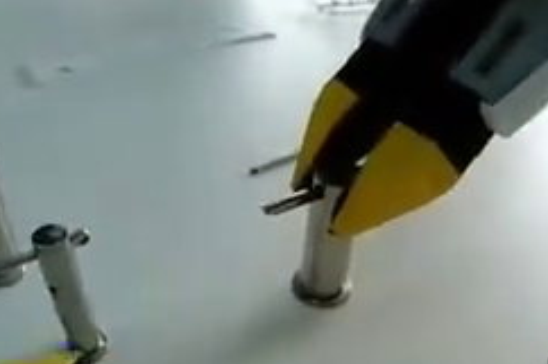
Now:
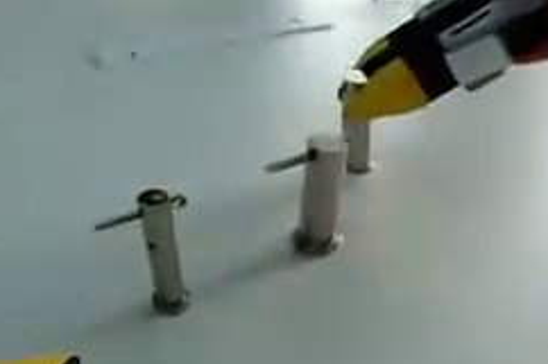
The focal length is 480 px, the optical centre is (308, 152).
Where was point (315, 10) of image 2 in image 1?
[260, 19]
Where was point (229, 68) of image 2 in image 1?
[170, 80]
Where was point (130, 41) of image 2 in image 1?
[69, 54]
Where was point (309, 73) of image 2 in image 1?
[249, 83]
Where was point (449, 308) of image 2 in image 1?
[408, 334]
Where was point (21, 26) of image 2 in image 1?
out of view
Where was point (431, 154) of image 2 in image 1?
hidden
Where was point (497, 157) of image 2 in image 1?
hidden
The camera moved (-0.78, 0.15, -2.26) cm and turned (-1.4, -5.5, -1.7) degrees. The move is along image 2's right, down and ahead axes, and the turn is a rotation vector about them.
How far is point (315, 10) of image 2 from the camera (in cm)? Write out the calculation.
In image 1: (260, 19)
Lens distortion: too large to triangulate
Depth ≈ 67.0 cm
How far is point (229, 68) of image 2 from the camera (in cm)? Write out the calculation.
In image 1: (170, 80)
Lens distortion: too large to triangulate
Depth ≈ 45.5 cm
